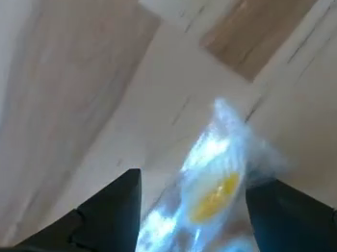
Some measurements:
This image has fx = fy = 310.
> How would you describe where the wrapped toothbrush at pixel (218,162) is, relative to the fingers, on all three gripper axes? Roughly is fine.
right: 1 cm / up: 1 cm / forward: 1 cm
